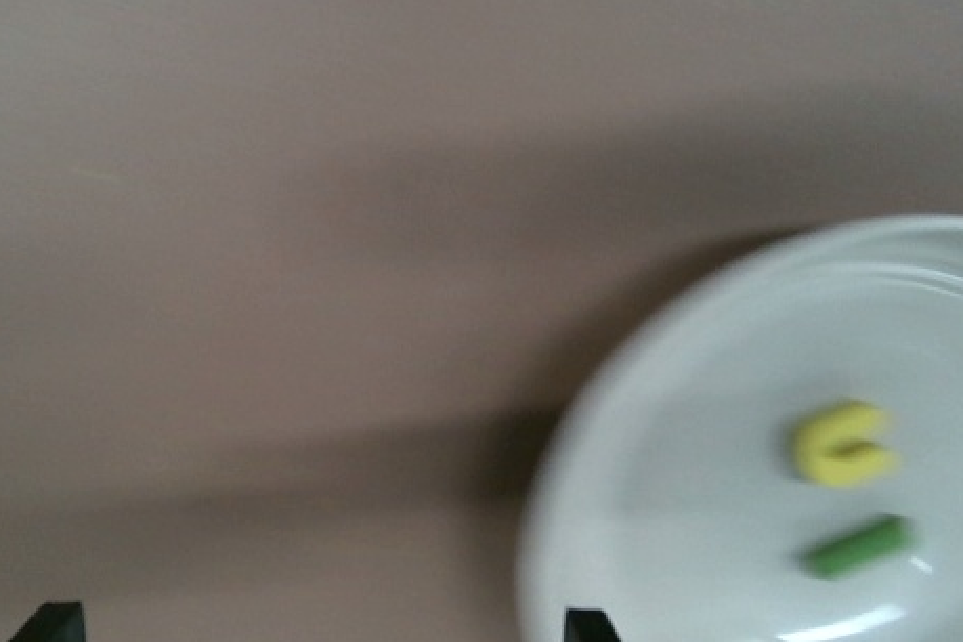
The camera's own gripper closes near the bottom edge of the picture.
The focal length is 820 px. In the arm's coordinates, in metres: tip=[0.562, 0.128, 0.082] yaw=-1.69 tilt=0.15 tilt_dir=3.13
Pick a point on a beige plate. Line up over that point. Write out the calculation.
Beige plate: at (695, 517)
Where the gripper would land: (341, 453)
Error right in the image ≈ 0.110 m
Error up in the image ≈ -0.023 m
Image right, in the arm's axes = (cos(yaw), sin(yaw)) = (cos(-1.69), sin(-1.69)) = (-0.119, -0.993)
Image up, in the arm's axes = (-sin(yaw), cos(yaw)) = (0.993, -0.119)
Move = error right × image right + error up × image up = 0.110 × (-0.119, -0.993) + (-0.023) × (0.993, -0.119) = (-0.036, -0.106) m
Goal = tip + move = (0.562, 0.128) + (-0.036, -0.106) = (0.526, 0.022) m
Length of the move = √((-0.036)² + (-0.106)²) = 0.112 m
Lined up to begin with (within 0.02 m)? 0.112 ≥ 0.02, so no
